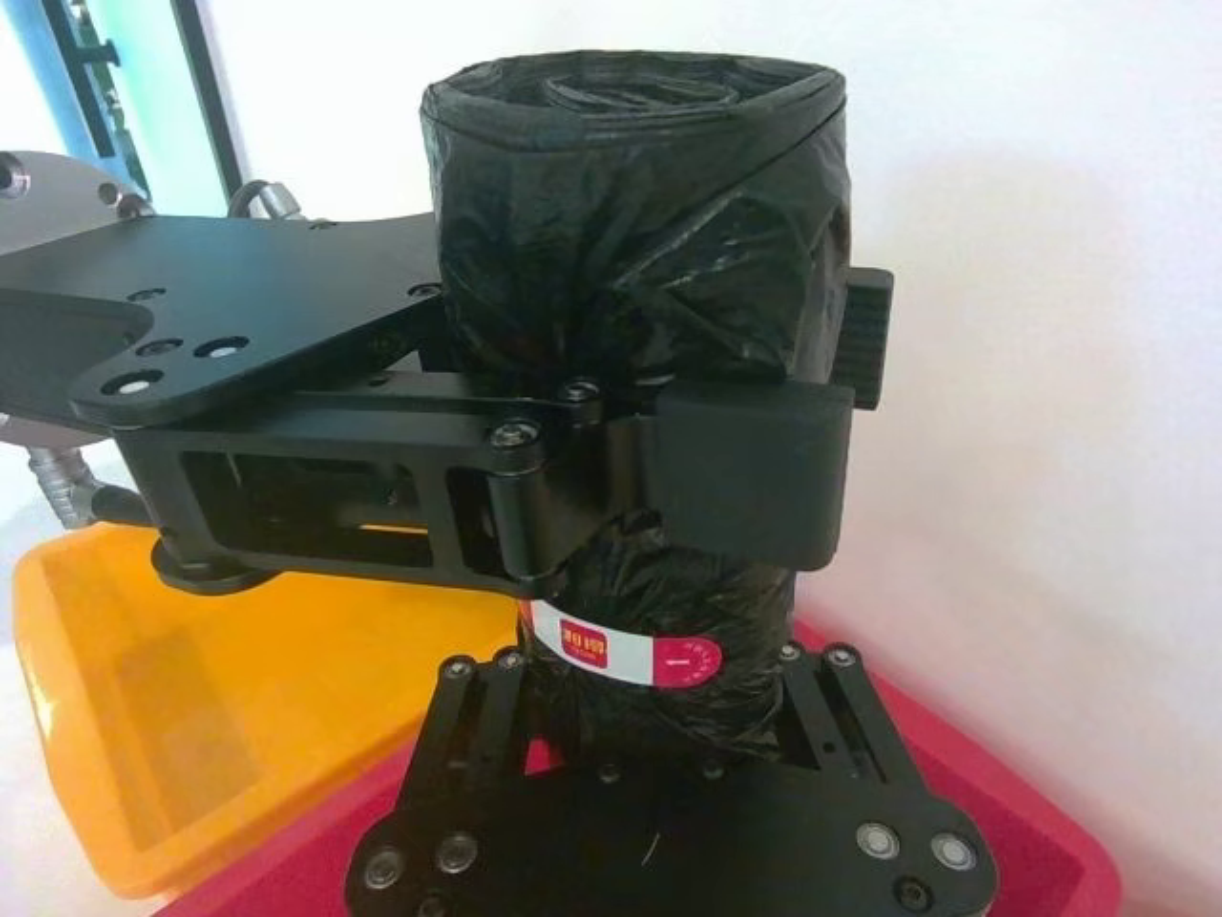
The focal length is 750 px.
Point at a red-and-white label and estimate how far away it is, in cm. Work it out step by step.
Location: (625, 658)
Opposite edges: (533, 630), (716, 671)
Apparent span = √((716 - 533)² + (671 - 630)²) = 188 px
True span ≈ 3.0 cm
Distance = focal length × true span / apparent span = 750 × 3.0 / 188 = 12.0 cm
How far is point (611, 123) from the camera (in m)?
0.074
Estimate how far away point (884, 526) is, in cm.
26.8
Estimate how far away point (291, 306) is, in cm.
9.7
